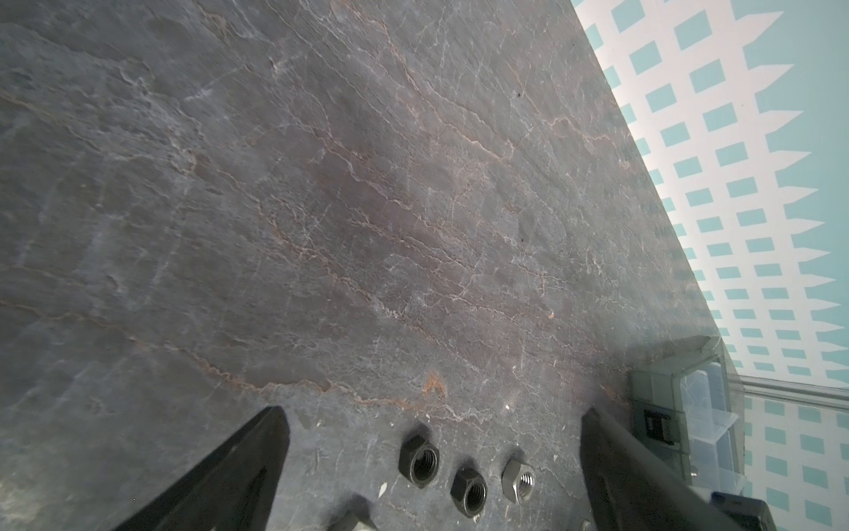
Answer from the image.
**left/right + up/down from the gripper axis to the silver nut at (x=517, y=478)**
2.5 inches to the right, 5.5 inches down

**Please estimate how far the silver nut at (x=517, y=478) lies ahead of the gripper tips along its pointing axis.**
2.4 inches

